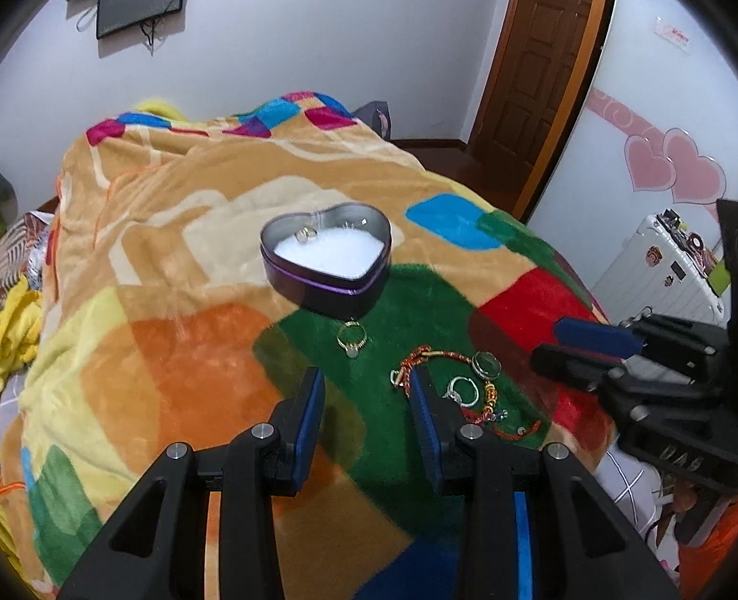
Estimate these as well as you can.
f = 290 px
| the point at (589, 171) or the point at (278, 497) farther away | the point at (589, 171) |
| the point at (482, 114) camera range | 66.1 in |
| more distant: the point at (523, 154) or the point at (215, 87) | the point at (523, 154) |
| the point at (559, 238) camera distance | 40.5 in |
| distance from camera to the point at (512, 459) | 2.6 in |
